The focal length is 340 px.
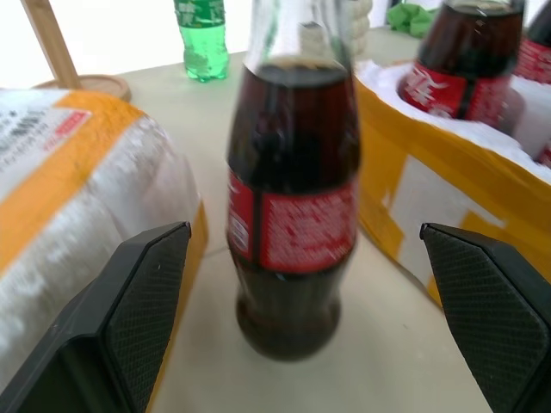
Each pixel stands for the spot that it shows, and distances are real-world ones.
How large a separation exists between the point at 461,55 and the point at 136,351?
0.183 metres

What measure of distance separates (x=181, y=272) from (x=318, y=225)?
51mm

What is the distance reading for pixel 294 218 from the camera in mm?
119

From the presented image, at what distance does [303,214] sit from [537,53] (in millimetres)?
201

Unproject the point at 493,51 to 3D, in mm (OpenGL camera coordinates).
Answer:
(104, 74, -161)

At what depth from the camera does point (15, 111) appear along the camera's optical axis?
16.0 centimetres

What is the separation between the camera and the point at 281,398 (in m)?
0.175

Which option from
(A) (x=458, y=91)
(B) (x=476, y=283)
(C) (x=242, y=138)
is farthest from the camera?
(A) (x=458, y=91)

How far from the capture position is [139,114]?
0.171 metres

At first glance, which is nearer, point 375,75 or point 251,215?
point 251,215

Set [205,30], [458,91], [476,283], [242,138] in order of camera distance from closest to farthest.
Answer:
[476,283], [242,138], [458,91], [205,30]

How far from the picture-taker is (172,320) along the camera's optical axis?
88 mm

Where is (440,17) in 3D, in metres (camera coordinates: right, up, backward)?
(0.081, 0.093, -0.166)

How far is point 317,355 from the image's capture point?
0.193 metres

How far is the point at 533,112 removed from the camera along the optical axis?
0.193m

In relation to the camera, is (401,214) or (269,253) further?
(401,214)

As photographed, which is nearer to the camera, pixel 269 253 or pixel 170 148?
pixel 269 253

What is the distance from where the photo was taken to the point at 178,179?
183 millimetres

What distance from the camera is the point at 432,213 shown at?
0.177 metres

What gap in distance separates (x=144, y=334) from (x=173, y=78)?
0.516 meters

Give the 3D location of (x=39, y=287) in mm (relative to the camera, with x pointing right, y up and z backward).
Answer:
(-70, -24, -99)

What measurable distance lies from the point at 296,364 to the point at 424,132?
140mm

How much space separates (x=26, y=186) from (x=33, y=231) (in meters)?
0.026
